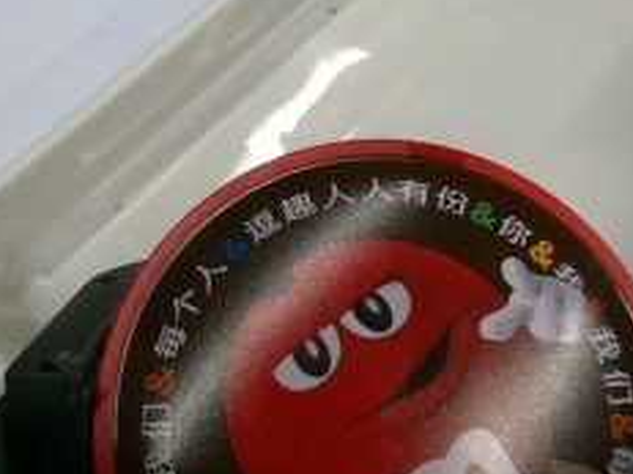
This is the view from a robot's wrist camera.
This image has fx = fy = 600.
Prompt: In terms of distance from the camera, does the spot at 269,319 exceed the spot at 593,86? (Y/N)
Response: N

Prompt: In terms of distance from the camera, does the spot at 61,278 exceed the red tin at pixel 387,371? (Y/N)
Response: Y

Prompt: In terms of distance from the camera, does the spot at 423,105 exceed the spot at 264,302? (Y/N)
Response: Y

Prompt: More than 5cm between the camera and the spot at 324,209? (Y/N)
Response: Y

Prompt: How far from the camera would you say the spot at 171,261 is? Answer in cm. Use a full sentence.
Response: The distance between the camera and the spot at 171,261 comes out to 6.9cm.

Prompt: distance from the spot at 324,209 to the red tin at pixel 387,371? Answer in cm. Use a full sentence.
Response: The distance separating the spot at 324,209 and the red tin at pixel 387,371 is roughly 2.0cm.

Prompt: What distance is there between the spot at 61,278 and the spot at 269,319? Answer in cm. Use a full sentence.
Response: The spot at 269,319 lies at a distance from the spot at 61,278 of about 16.4cm.

